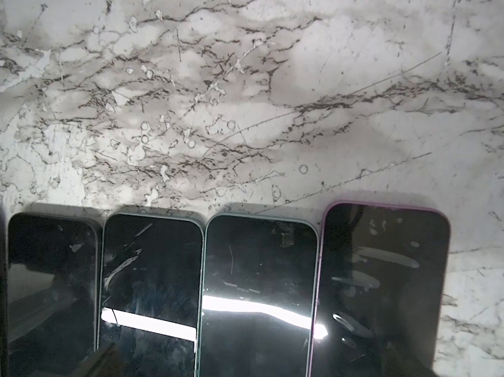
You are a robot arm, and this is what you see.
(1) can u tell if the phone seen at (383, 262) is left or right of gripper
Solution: right
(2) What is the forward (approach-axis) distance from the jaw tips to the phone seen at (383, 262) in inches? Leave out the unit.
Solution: 2.8
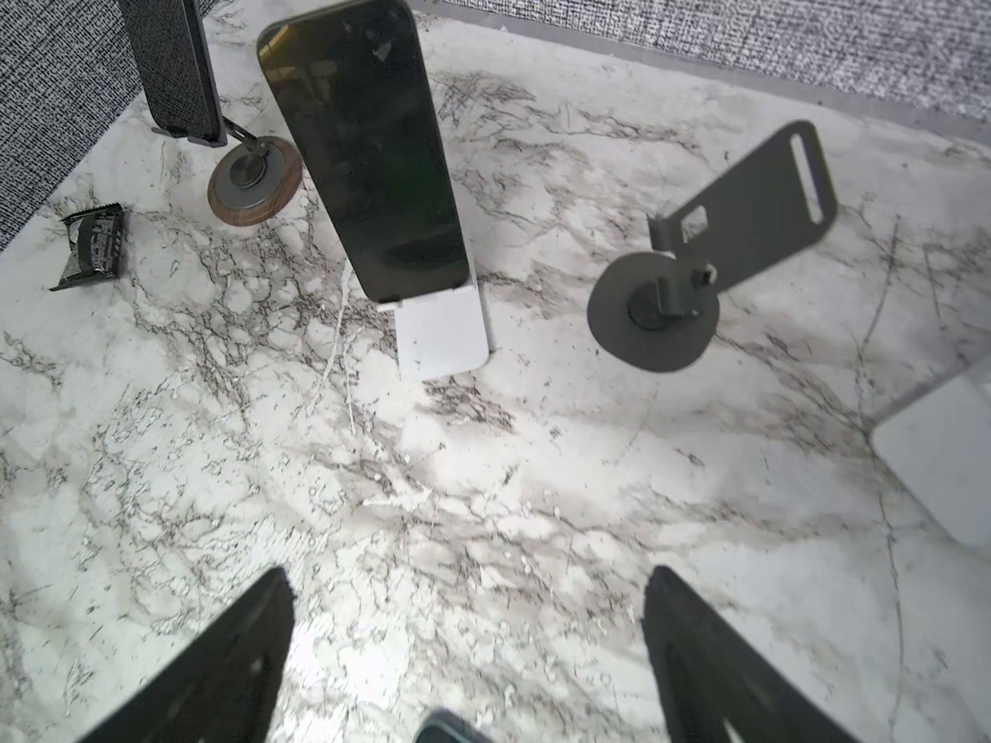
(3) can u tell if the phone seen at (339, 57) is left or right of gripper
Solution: left
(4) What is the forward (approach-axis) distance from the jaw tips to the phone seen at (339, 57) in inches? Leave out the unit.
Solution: 6.3
